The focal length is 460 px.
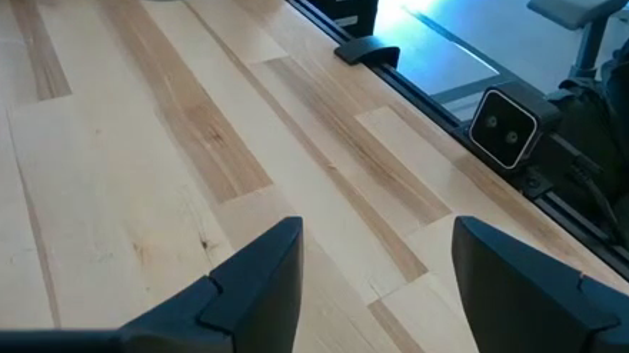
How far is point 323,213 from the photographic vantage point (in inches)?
11.42

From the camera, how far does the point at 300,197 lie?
29.8 centimetres

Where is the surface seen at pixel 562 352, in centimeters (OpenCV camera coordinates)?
(3.5, 2.5, 6.3)

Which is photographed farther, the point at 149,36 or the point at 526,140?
the point at 149,36

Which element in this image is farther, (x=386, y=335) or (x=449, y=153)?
(x=449, y=153)

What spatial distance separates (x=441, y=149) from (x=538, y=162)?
0.068 meters

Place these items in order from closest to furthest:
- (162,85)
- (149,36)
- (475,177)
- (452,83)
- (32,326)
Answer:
1. (32,326)
2. (475,177)
3. (162,85)
4. (149,36)
5. (452,83)

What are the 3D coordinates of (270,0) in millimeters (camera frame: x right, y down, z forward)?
(-48, -197, 516)

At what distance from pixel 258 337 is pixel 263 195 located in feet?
0.751

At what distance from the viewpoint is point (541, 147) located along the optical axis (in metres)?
0.298

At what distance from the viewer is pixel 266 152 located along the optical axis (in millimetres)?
329

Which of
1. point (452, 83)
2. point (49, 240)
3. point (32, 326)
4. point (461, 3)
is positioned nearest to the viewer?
point (32, 326)

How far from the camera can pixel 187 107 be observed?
36.1 centimetres

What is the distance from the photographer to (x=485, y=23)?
2456 millimetres

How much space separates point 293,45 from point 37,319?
1.019ft

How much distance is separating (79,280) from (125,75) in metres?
0.200

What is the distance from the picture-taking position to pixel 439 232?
28.3 centimetres

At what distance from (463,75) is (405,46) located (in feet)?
1.099

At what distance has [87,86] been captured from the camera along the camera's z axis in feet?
1.224

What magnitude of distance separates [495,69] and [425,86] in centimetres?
43.6

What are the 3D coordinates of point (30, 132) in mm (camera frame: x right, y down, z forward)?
(-197, -31, 330)

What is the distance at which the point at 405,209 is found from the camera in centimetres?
29.6
